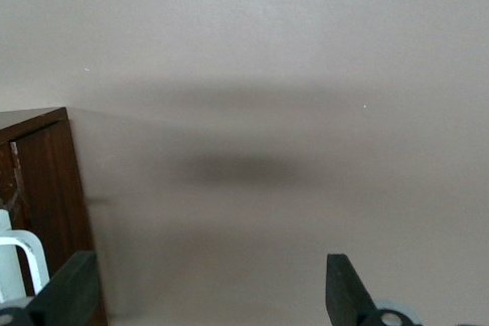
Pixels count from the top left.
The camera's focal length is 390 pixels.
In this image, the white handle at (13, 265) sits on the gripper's left.
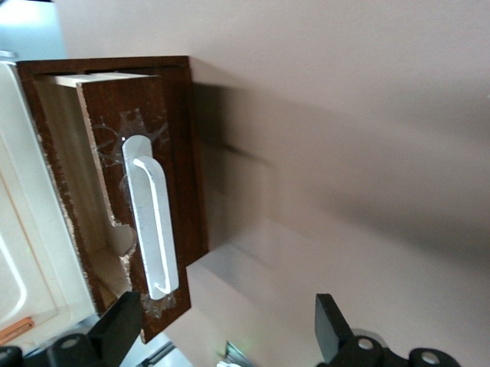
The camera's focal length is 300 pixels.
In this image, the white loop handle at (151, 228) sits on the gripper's left.
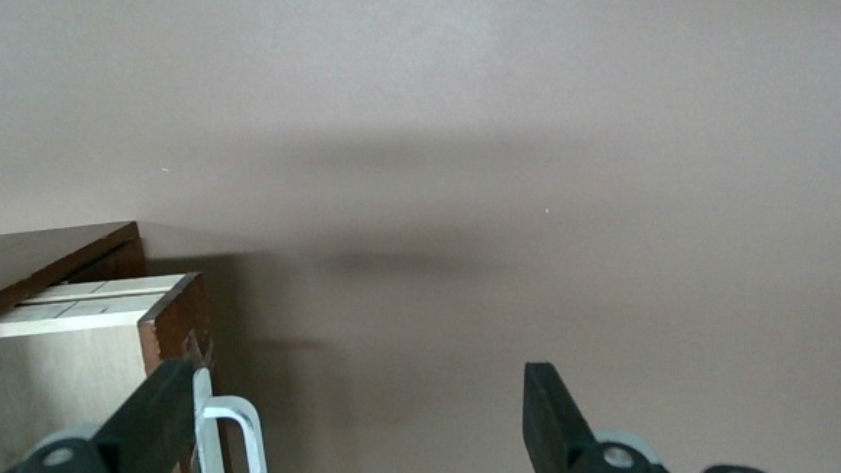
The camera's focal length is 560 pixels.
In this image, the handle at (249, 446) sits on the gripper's left.
